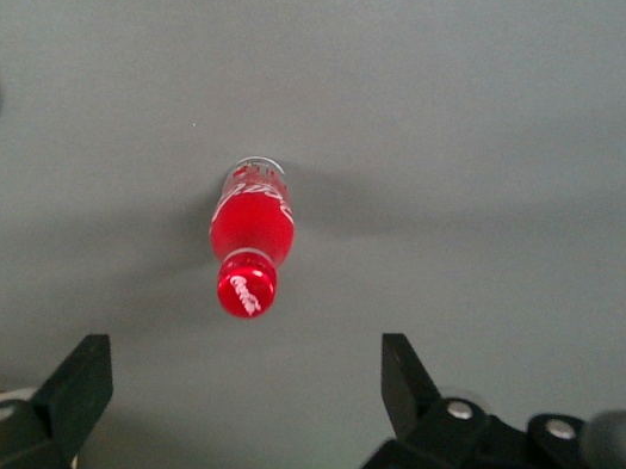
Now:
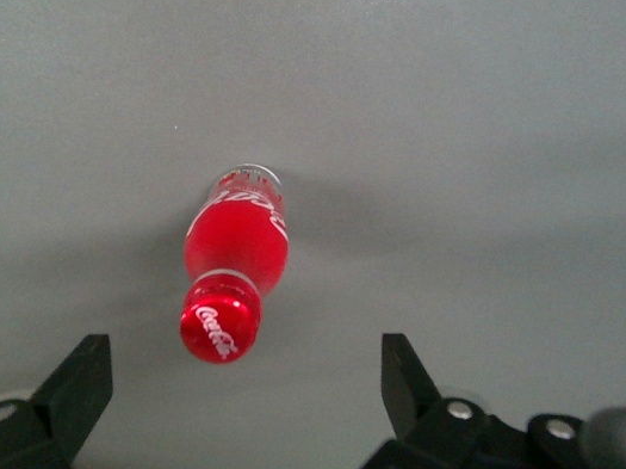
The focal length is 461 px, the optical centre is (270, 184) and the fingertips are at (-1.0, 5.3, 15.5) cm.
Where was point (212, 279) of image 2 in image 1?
[241, 256]
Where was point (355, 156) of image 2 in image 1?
[350, 151]
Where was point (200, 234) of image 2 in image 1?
[225, 220]
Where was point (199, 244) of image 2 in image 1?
[225, 228]
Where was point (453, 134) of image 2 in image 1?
[439, 130]
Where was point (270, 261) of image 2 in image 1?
[281, 242]
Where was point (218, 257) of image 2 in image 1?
[243, 239]
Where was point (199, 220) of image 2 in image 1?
[223, 208]
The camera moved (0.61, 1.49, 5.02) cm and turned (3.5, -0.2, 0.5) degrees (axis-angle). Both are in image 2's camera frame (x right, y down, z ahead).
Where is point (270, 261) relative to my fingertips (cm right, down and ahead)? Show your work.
Match in image 1: (281, 242)
Lens distortion: small, but the shift is too small to rely on once the turn is undone
Depth: about 20.0 cm
Right of the camera = (x - centre x) * depth / focal length = (270 - 270) * 20.0 / 461 = 0.0 cm
Down from the camera = (y - centre y) * depth / focal length = (261 - 184) * 20.0 / 461 = 3.3 cm
Offset = (right, down, depth) - fingertips = (0.0, 3.3, 20.0) - (-1.0, 5.3, 15.5) = (1.0, -2.0, 4.5) cm
Between the fingers? no
